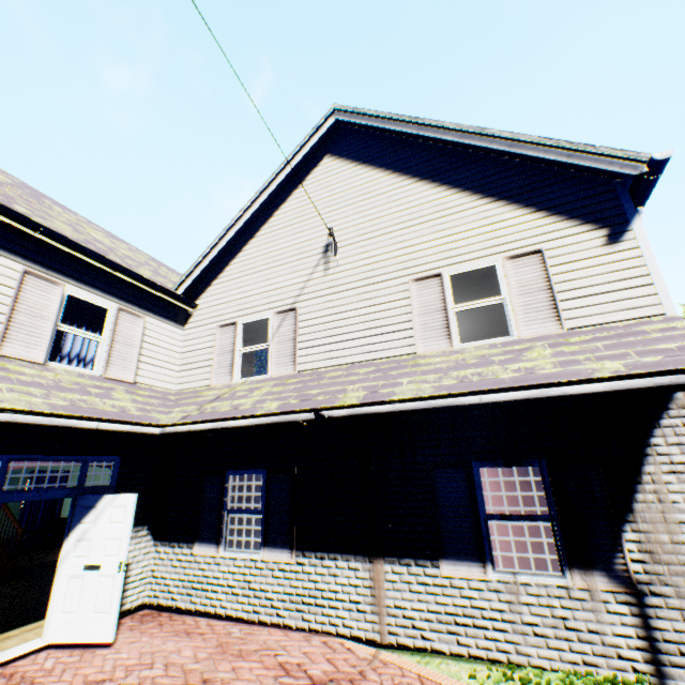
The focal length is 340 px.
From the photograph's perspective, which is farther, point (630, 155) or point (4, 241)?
point (4, 241)

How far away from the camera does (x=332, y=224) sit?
27.1ft

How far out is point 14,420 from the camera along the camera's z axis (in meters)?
4.63

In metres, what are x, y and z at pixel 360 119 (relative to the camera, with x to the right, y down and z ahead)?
(0.43, -5.46, 8.38)

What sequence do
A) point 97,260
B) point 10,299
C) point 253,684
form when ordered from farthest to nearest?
point 97,260
point 10,299
point 253,684

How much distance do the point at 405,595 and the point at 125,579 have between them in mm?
5650

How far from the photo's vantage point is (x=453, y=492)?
5.47 metres

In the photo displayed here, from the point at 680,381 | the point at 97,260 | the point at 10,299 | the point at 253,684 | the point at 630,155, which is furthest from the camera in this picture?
the point at 97,260

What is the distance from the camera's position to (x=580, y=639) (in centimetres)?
439

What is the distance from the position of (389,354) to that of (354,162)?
17.0 ft

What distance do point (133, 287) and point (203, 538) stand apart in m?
5.88

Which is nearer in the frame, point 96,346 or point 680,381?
point 680,381

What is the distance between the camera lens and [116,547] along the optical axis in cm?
601

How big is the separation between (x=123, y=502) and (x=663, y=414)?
8.77m

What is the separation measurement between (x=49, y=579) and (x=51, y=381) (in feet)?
22.9

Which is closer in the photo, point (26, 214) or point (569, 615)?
point (569, 615)

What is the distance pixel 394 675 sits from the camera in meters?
4.43

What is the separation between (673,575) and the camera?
4227 mm

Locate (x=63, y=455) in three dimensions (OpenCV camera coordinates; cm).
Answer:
(-513, 208, 630)

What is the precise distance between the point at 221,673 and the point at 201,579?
2.47m

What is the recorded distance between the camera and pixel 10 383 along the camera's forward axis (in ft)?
17.0

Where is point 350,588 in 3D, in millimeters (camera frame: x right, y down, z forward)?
(133, 4076, 5684)

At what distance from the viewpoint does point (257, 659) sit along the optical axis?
16.4ft
